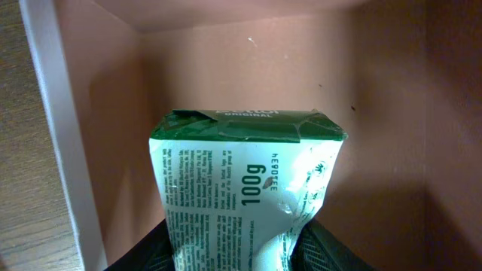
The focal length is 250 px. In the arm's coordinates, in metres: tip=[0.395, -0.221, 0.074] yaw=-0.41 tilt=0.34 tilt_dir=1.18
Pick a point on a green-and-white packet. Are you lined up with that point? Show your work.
Green-and-white packet: at (248, 187)
Going straight down, the gripper lands at: (239, 222)
Offset right in the image ≈ 0.003 m
Offset up in the image ≈ 0.022 m
Image right, in the arm's axes = (cos(yaw), sin(yaw)) = (cos(-0.41), sin(-0.41)) = (0.917, -0.399)
Image up, in the arm's axes = (-sin(yaw), cos(yaw)) = (0.399, 0.917)
Move = offset right * image right + offset up * image up = 0.003 * (0.917, -0.399) + 0.022 * (0.399, 0.917) = (0.012, 0.019) m
Goal = tip + move = (0.395, -0.221) + (0.012, 0.019) = (0.407, -0.202) m
Length of the move = sqrt(0.012^2 + 0.019^2) = 0.022 m
Lined up (within 0.02 m)? 0.022 >= 0.02, so no
